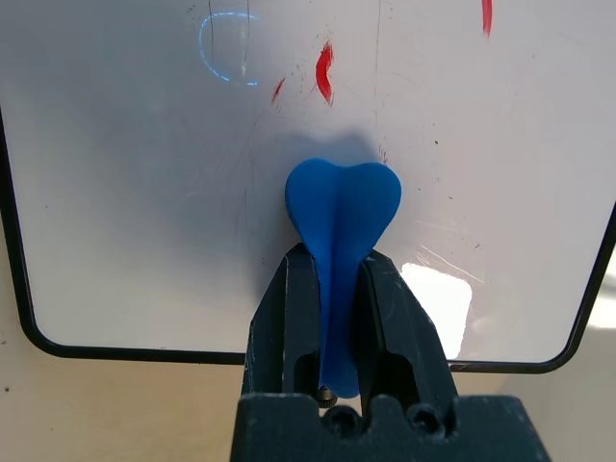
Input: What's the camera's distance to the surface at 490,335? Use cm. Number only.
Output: 14.6
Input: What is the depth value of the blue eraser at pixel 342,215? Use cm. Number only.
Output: 10.6
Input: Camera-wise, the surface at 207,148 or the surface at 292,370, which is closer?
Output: surface at 292,370
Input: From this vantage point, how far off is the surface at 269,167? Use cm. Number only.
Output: 12.1
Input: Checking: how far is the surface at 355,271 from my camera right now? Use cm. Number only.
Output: 10.7
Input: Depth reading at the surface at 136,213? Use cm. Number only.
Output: 12.4
